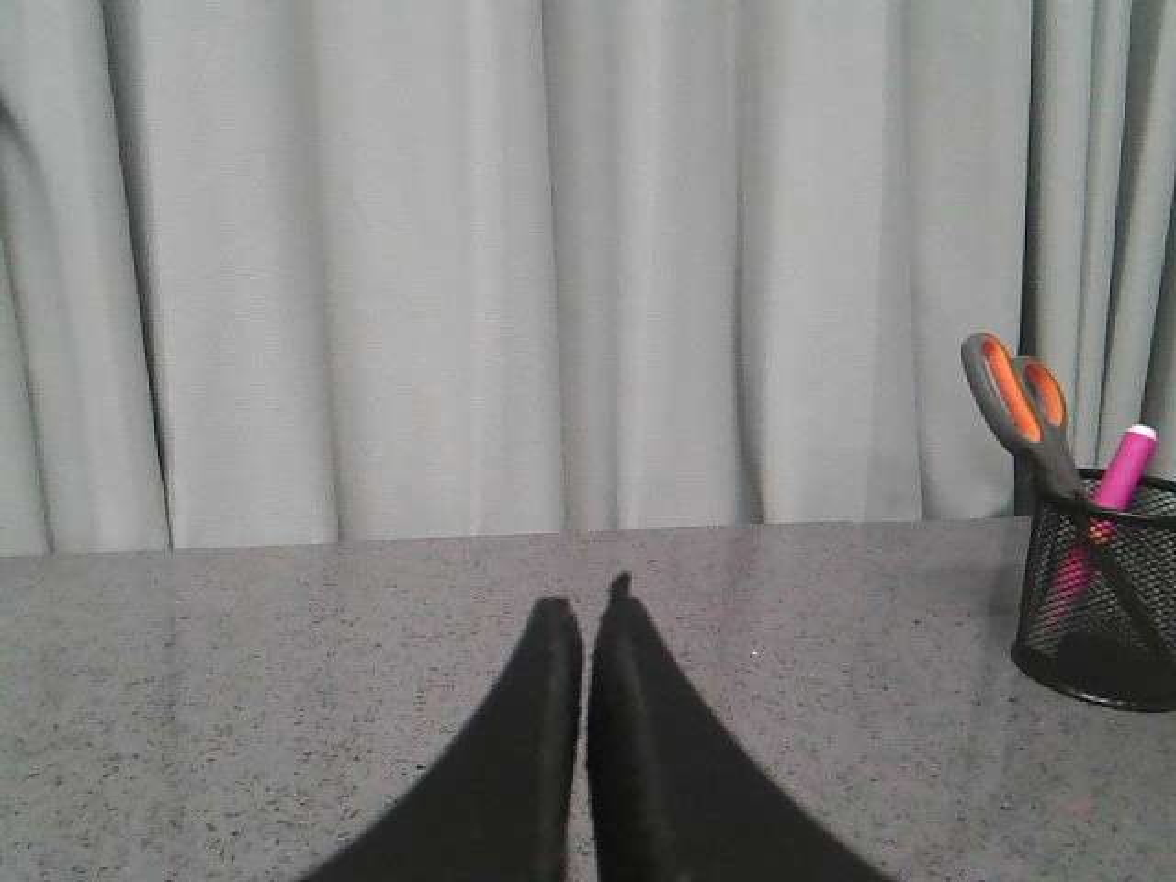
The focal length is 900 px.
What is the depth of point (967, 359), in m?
0.486
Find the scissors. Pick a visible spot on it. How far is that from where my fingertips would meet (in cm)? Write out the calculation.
Where the fingertips would meet: at (585, 661), depth ≈ 11.6 cm
Scissors: at (1018, 394), depth ≈ 48.0 cm
Ahead = object depth - fingertip depth = 48.0 - 11.6 = 36.4 cm
Right of the fingertips ≈ 22.7 cm
Down from the fingertips ≈ -3.8 cm
Total distance = √(ahead² + right² + down²) = √(36.4² + 22.7² + (-3.8)²) = 43.1 cm
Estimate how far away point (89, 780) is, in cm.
36.0
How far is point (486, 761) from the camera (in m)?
0.075
